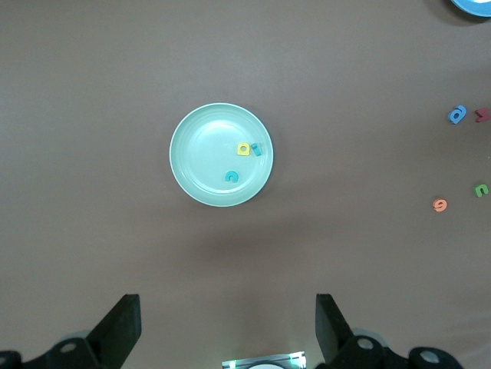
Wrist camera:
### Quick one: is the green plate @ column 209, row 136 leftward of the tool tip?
yes

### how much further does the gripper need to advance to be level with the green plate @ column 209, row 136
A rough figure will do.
0.42 meters

